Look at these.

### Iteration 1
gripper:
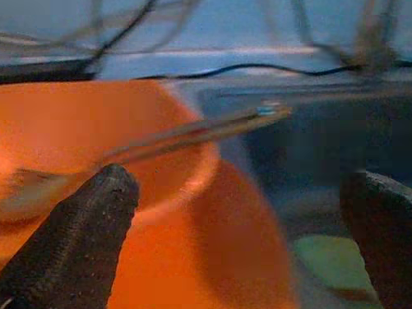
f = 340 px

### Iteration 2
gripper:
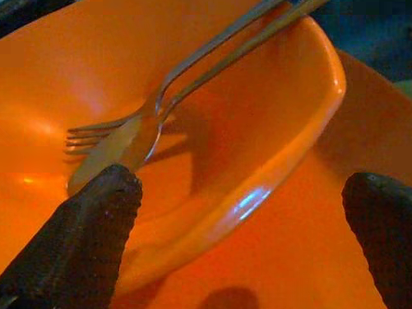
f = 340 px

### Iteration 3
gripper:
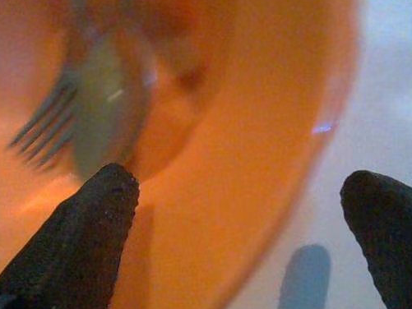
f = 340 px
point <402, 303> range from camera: 73 millimeters.
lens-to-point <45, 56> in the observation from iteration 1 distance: 448 millimeters.
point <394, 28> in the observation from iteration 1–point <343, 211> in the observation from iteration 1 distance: 513 millimeters.
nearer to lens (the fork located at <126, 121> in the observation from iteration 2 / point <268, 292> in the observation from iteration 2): Point <268, 292> in the observation from iteration 2.
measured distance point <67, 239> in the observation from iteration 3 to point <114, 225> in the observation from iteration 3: 19 millimeters.
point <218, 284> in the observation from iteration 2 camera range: 139 millimeters.
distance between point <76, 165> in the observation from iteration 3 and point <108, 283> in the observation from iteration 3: 70 millimeters.
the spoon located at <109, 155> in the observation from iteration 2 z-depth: 184 millimeters.
